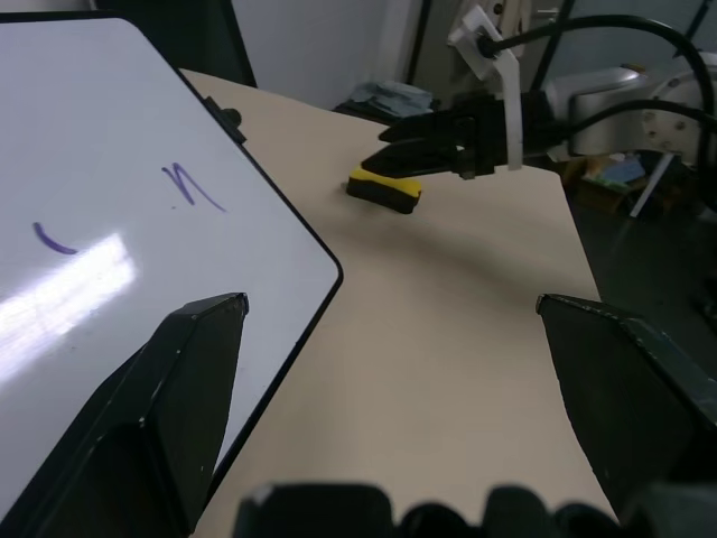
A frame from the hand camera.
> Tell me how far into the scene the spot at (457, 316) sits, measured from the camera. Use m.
Roughly 0.309 m from the viewpoint.
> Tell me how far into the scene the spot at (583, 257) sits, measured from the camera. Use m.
Roughly 0.425 m from the viewpoint.
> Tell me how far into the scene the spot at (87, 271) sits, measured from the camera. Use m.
Roughly 0.164 m from the viewpoint.
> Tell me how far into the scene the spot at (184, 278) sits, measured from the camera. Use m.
Roughly 0.193 m from the viewpoint.
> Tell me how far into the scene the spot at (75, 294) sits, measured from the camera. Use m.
Roughly 0.157 m from the viewpoint.
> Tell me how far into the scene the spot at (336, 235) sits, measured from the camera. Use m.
Roughly 0.358 m from the viewpoint.
